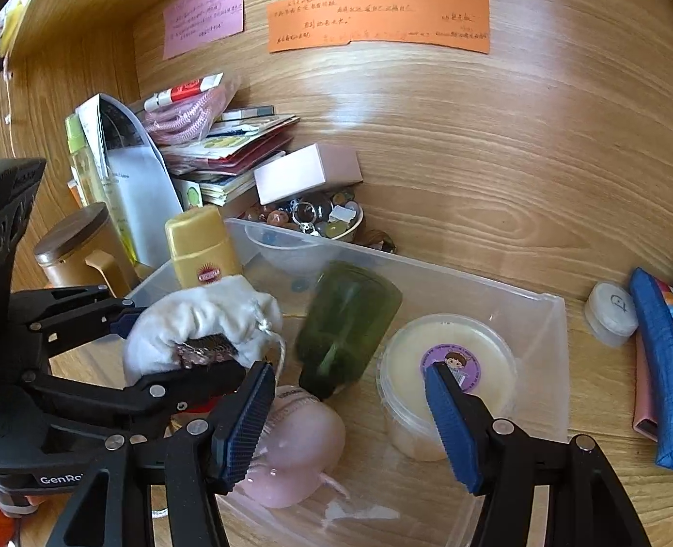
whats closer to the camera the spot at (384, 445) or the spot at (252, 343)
the spot at (252, 343)
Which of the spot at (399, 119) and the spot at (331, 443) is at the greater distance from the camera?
the spot at (399, 119)
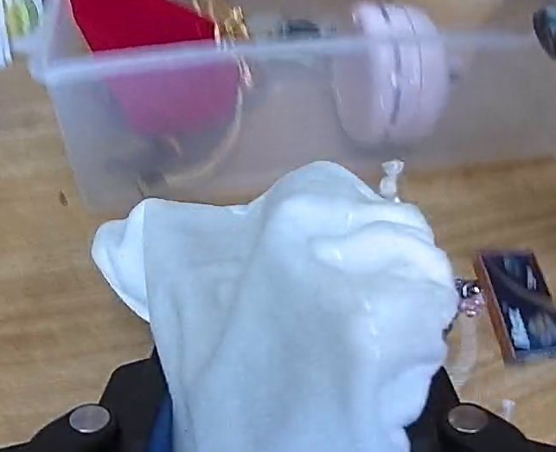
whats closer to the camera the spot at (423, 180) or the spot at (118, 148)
the spot at (118, 148)
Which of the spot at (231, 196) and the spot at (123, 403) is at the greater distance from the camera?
the spot at (231, 196)
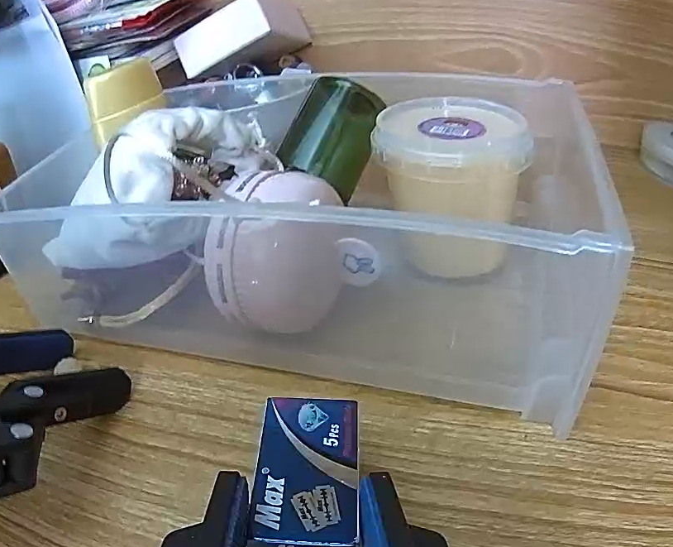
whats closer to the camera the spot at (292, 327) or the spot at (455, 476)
the spot at (455, 476)
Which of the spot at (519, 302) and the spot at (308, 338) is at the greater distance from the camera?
the spot at (308, 338)
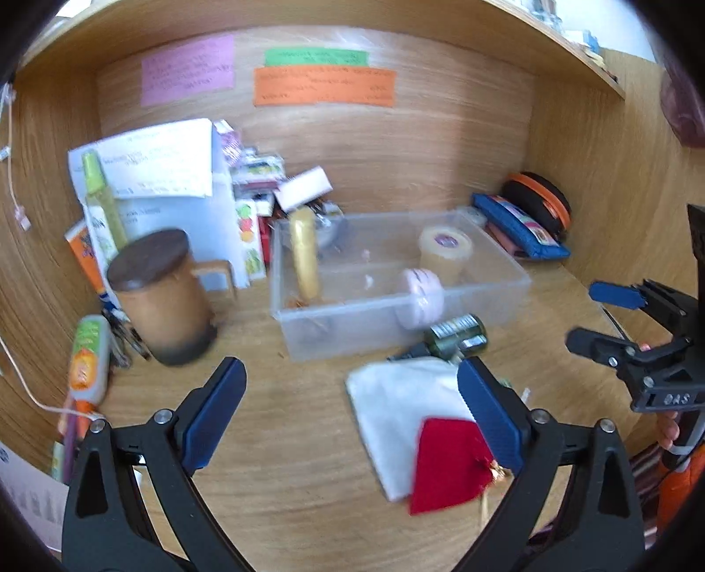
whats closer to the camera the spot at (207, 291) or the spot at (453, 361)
the spot at (453, 361)
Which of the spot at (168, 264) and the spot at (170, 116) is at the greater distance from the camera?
the spot at (170, 116)
